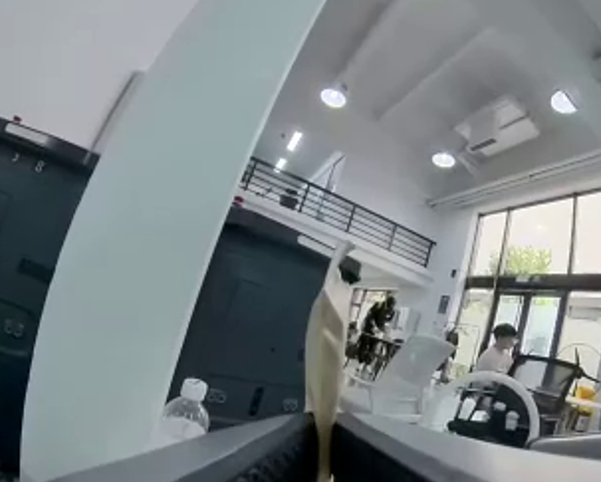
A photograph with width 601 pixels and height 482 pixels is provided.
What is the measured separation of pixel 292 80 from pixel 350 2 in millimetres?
2004

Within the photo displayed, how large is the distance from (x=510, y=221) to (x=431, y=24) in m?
4.429

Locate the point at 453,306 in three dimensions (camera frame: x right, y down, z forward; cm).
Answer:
(346.2, 145.7, 616.7)

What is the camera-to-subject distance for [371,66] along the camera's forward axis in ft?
17.632

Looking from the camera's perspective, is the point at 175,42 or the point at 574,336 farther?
the point at 574,336

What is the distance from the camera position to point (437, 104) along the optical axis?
5.492 meters

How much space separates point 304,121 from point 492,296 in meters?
5.555

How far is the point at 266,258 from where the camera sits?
767mm

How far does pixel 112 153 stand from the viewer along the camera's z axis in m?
0.398

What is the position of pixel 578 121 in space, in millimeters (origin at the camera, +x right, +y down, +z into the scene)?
(4976, -2315, 4043)

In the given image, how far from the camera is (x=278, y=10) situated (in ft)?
1.663

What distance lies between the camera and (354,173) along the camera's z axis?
667.0 centimetres

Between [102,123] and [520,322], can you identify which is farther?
[520,322]

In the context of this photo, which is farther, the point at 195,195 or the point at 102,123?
the point at 102,123

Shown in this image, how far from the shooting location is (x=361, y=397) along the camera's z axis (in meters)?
1.369

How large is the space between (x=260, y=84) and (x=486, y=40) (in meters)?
5.400

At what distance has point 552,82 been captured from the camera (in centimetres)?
376.6

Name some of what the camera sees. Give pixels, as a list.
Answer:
- flat tan packet [326,338]
